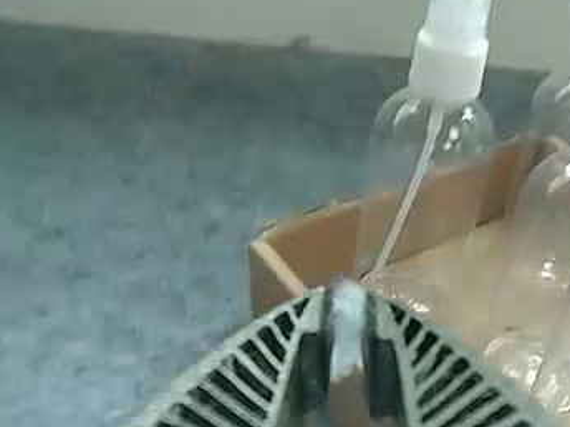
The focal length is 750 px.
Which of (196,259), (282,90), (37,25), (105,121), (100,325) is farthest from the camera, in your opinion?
(37,25)

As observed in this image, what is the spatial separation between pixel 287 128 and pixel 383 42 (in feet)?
0.361

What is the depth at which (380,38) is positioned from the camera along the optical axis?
45.7cm

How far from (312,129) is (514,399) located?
0.995ft

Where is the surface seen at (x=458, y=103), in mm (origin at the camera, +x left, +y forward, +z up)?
(-53, 223, 34)

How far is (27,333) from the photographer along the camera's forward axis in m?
0.279

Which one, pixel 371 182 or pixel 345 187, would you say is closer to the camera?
pixel 371 182

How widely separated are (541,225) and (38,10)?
34.8 centimetres

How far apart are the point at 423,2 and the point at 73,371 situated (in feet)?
0.956

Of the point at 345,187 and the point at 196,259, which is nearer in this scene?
the point at 196,259

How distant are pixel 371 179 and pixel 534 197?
56 mm

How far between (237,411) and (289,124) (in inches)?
11.94

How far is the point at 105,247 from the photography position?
0.315 m

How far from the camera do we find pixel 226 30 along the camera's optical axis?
0.461m

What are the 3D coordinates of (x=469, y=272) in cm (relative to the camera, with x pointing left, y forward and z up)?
(-7.7, 30.7, -2.5)

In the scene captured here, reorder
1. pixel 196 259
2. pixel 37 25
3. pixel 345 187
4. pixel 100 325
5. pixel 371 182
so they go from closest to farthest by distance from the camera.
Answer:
pixel 371 182
pixel 100 325
pixel 196 259
pixel 345 187
pixel 37 25

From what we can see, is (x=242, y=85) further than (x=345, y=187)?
Yes

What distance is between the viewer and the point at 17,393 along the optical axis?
0.260 metres

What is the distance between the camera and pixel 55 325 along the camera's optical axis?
0.283 meters

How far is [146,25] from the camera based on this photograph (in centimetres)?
46.2

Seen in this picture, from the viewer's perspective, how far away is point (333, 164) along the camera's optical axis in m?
0.369

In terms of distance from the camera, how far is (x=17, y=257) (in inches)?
12.14

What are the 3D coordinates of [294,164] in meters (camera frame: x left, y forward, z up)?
(-0.004, 0.367, 0.024)
